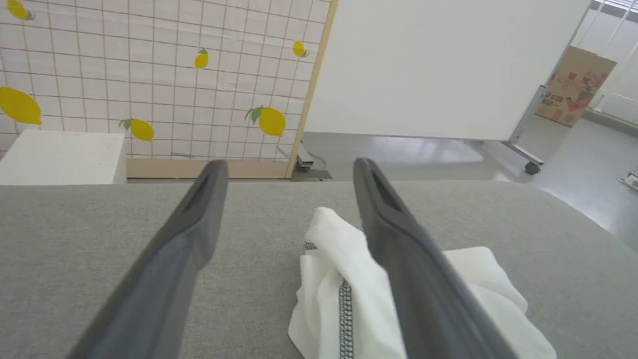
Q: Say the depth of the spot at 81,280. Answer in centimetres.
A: 21.8
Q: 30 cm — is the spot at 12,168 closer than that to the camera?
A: No.
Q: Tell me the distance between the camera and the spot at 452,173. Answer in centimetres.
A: 141.4
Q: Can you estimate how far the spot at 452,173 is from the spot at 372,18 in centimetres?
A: 74.8
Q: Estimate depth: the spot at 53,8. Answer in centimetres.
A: 52.6
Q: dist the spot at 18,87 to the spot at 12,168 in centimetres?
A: 18.1
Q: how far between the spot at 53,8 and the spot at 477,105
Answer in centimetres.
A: 144.6
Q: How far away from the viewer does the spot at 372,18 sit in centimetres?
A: 97.0
